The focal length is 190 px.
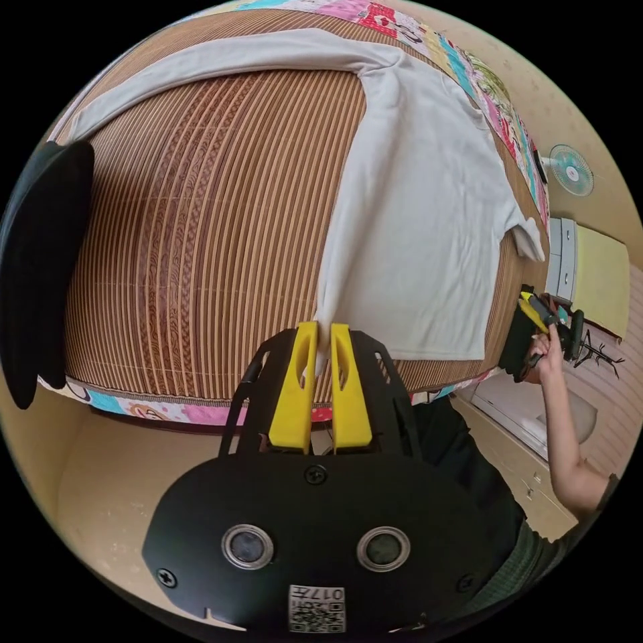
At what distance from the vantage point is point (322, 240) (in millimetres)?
196

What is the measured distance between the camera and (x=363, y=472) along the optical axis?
4.6 cm

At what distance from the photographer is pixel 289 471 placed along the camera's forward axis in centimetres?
4.7

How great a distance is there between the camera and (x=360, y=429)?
6.5 cm

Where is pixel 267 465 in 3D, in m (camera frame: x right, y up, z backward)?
(-0.018, -0.042, -0.048)

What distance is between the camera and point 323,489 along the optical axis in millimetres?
42

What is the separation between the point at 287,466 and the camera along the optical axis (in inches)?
1.88

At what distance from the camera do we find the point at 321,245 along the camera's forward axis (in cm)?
19.9

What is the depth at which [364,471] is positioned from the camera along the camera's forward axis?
0.05 meters

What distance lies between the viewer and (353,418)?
0.228ft
